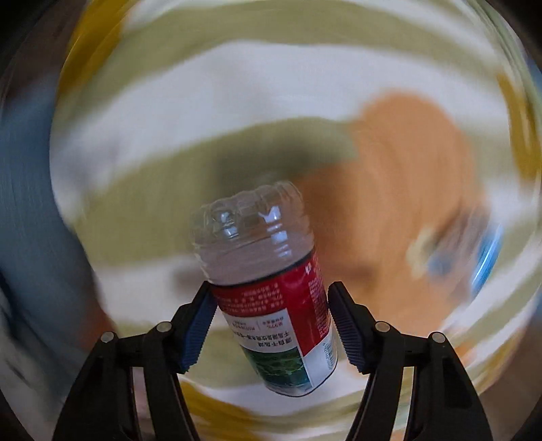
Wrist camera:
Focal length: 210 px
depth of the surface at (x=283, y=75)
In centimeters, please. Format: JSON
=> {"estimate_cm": 9.6}
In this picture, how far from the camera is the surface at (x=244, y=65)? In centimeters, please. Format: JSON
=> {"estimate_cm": 9.3}
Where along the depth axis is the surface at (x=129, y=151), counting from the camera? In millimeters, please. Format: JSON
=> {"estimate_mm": 100}
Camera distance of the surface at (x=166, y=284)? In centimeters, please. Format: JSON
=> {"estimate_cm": 11.8}
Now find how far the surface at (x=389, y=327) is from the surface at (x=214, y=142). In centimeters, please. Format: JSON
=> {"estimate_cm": 12.2}
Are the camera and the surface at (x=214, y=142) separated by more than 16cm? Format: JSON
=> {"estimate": false}
